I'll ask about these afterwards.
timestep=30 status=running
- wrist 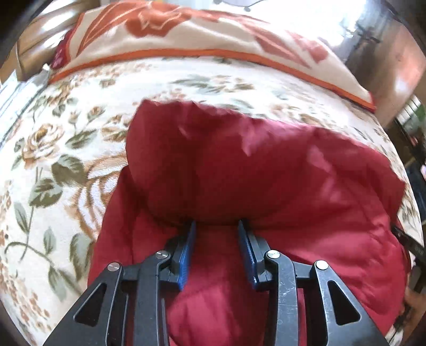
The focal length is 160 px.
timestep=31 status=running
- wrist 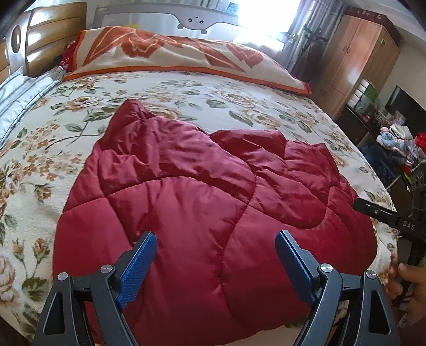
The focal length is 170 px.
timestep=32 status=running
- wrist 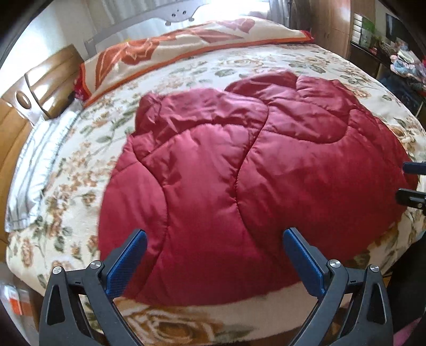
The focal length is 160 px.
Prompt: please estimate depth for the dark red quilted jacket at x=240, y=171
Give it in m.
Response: I'd estimate 0.146 m.

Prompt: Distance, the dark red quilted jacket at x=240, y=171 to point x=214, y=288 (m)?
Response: They're about 0.106 m apart.

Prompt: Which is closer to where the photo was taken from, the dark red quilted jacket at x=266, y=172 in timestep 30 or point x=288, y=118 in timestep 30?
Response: The dark red quilted jacket at x=266, y=172 in timestep 30, I think.

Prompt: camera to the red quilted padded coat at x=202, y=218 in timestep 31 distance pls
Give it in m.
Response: 0.165 m or so.

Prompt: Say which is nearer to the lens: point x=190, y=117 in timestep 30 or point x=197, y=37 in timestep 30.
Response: Going with point x=190, y=117 in timestep 30.

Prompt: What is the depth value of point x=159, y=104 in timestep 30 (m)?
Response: I'd estimate 0.095 m.

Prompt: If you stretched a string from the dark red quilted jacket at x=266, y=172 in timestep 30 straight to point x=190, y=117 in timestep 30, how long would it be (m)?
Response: Looks like 0.058 m.

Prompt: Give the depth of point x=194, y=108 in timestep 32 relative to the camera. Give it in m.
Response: I'd say 0.223 m.

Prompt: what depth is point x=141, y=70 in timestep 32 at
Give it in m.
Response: Somewhere near 0.723 m.

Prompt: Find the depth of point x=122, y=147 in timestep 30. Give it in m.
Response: Somewhere near 0.182 m.

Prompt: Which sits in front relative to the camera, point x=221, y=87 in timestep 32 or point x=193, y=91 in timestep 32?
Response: It's point x=193, y=91 in timestep 32.

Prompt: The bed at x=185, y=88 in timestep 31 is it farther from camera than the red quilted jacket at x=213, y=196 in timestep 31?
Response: Yep

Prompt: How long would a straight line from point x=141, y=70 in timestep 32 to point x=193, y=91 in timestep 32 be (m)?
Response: That's roughly 0.755 m.

